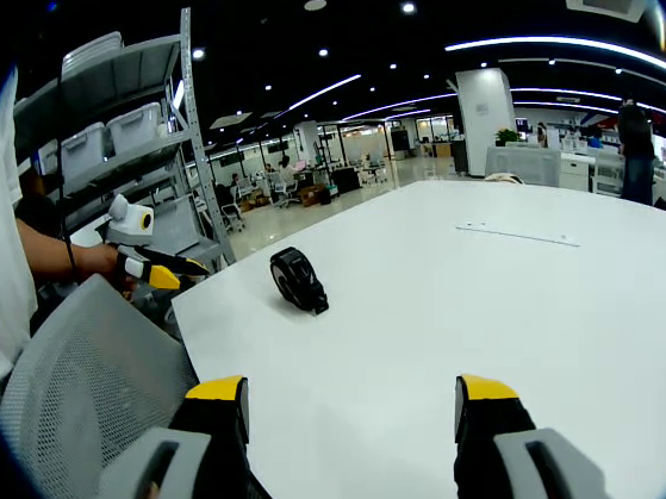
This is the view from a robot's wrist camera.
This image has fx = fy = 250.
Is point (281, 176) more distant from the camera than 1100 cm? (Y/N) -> N
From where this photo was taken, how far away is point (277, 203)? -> 576.8 cm
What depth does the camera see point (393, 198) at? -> 93.0 cm
